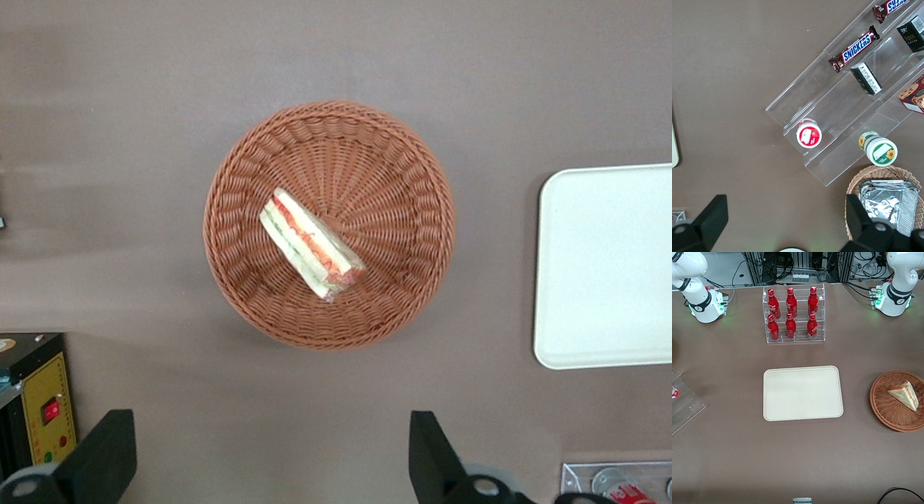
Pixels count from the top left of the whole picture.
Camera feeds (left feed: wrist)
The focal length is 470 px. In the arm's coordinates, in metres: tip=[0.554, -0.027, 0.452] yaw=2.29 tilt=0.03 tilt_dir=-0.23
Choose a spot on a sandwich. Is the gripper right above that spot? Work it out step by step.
Sandwich: at (311, 243)
Going straight down, the gripper lands at: (305, 257)
Offset right in the picture ≈ 0.007 m
Offset up in the picture ≈ 0.015 m
Picture right, in the arm's axes = (cos(yaw), sin(yaw)) = (cos(2.29), sin(2.29)) = (-0.659, 0.752)
Picture up, in the arm's axes = (-sin(yaw), cos(yaw)) = (-0.752, -0.659)
Move = offset right × picture right + offset up × picture up = 0.007 × (-0.659, 0.752) + 0.015 × (-0.752, -0.659) = (-0.016, -0.005) m
Goal = tip + move = (0.554, -0.027) + (-0.016, -0.005) = (0.538, -0.032) m
Distance to move = √((-0.016)² + (-0.005)²) = 0.017 m
Lined up (within 0.02 m)? 0.017 < 0.02, so yes
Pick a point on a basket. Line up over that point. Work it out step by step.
Basket: at (406, 167)
Going straight down, the gripper lands at: (305, 257)
Offset right in the picture ≈ 0.118 m
Offset up in the picture ≈ 0.096 m
Picture right, in the arm's axes = (cos(yaw), sin(yaw)) = (cos(2.29), sin(2.29)) = (-0.659, 0.752)
Picture up, in the arm's axes = (-sin(yaw), cos(yaw)) = (-0.752, -0.659)
Move = offset right × picture right + offset up × picture up = 0.118 × (-0.659, 0.752) + 0.096 × (-0.752, -0.659) = (-0.150, 0.025) m
Goal = tip + move = (0.554, -0.027) + (-0.150, 0.025) = (0.404, -0.002) m
Distance to move = √((-0.150)² + 0.025²) = 0.152 m
Lined up already (within 0.02 m)? 0.152 ≥ 0.02, so no
